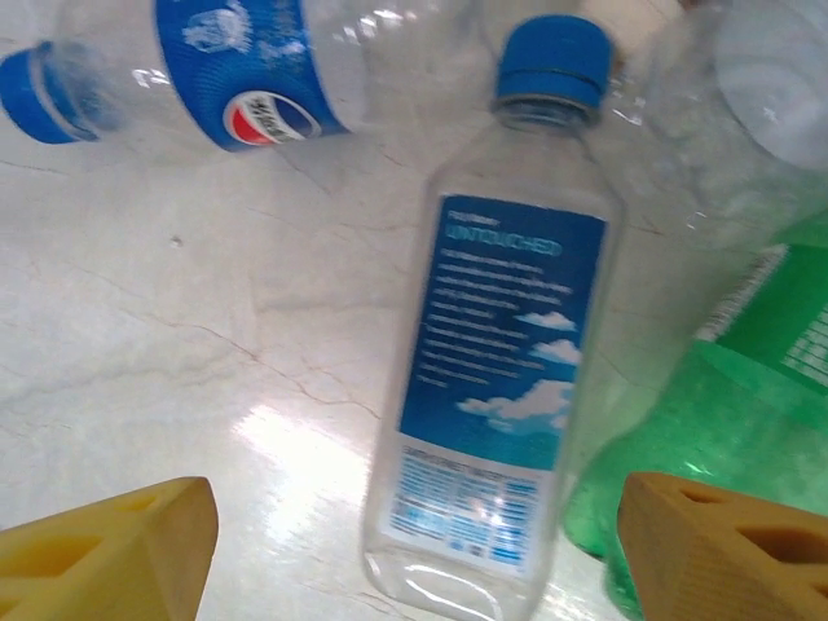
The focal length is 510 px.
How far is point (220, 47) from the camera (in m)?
0.130
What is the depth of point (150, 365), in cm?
19.8
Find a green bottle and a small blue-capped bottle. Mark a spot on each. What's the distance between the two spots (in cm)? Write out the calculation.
Green bottle: pixel (760, 427), depth ≈ 12.3 cm
Small blue-capped bottle: pixel (524, 216), depth ≈ 12.0 cm
Difference in the image plane ≈ 7.8 cm
Depth difference = 12.3 - 12.0 = 0.3 cm
Total distance = √(difference in the image plane² + depth difference²) = √(7.8² + 0.3²) = 7.8 cm
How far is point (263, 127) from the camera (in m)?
0.148
